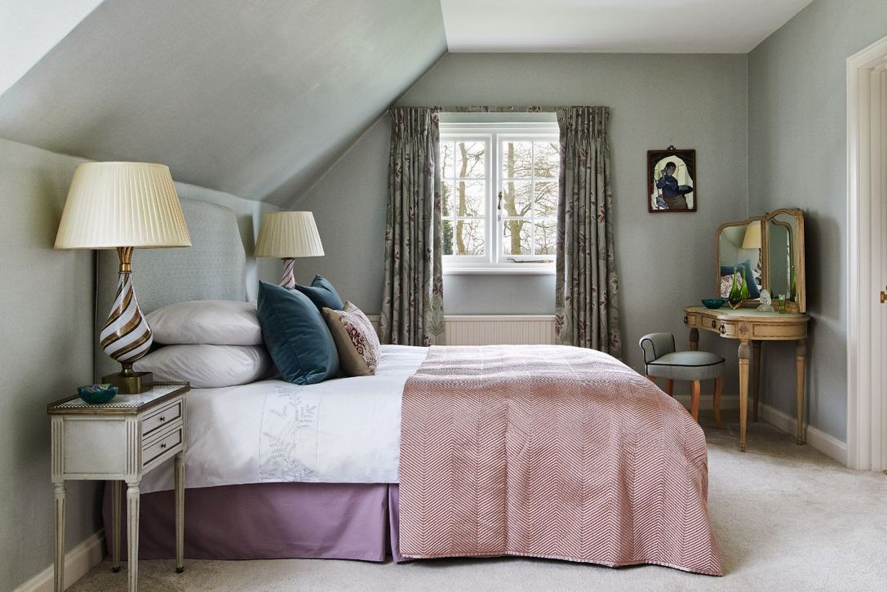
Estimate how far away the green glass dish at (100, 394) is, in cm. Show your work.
Edges: (77, 393), (117, 393)
Physical size ≈ 11.4 cm
Size in pixels = 117 - 77 = 40 px
Focal length ≈ 710 px
Distance = focal length * physical size / size in pixels = 710 * 11.4 / 40 = 202.3 cm
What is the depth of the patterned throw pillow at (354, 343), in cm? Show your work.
Edges: (347, 301), (372, 375)
Physical size ≈ 32.4 cm
Size in pixels = sqrt((372 - 347)^2 + (375 - 301)^2) = 78 px
Distance = focal length * physical size / size in pixels = 710 * 32.4 / 78 = 294.9 cm
